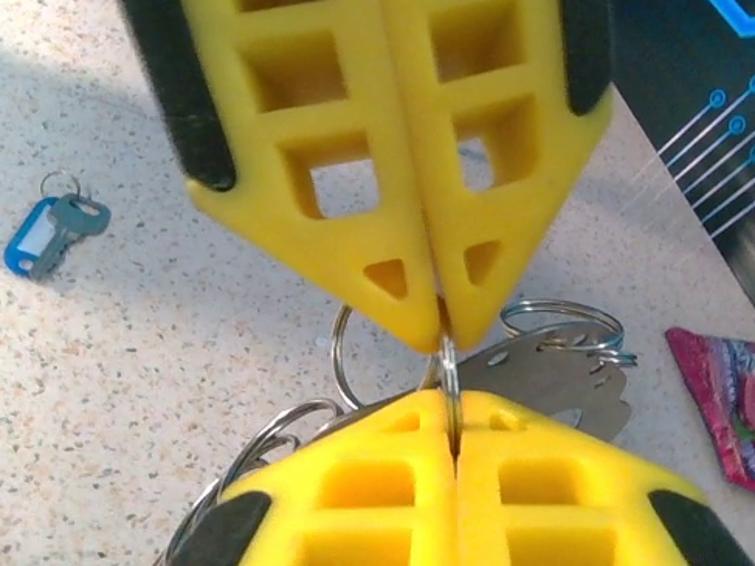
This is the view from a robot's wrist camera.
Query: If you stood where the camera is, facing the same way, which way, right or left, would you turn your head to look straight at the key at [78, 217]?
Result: Left.
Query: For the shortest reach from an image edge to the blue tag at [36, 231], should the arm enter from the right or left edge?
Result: Left.
